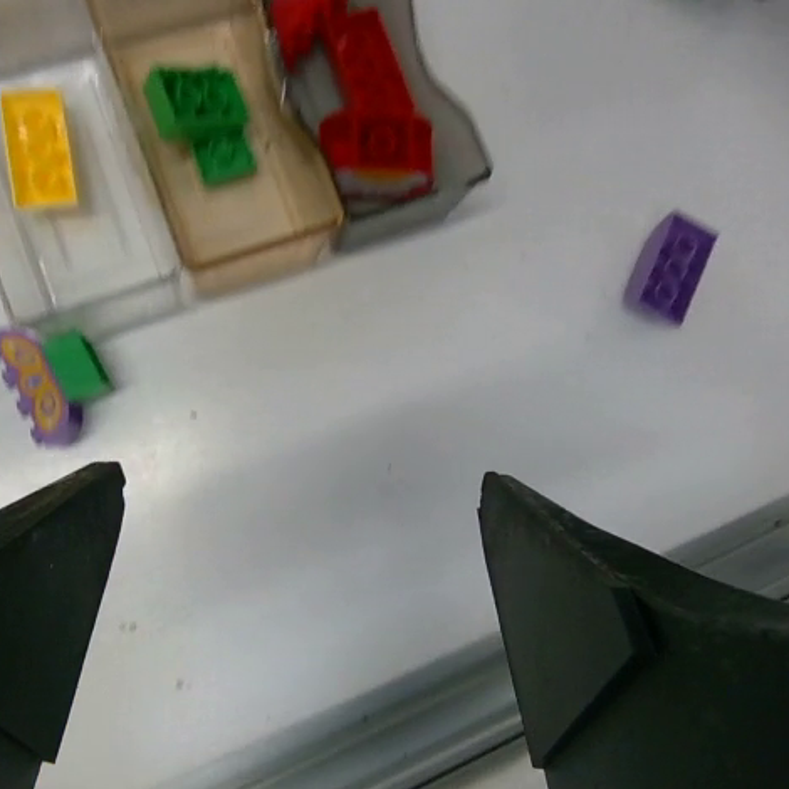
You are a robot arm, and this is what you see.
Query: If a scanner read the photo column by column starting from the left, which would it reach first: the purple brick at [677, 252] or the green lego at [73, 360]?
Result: the green lego
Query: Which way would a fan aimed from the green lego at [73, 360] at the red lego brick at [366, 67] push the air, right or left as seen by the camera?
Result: right
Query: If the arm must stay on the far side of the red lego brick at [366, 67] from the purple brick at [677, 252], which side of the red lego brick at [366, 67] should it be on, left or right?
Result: left
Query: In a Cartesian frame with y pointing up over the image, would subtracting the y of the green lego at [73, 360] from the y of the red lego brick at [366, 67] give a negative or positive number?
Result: positive
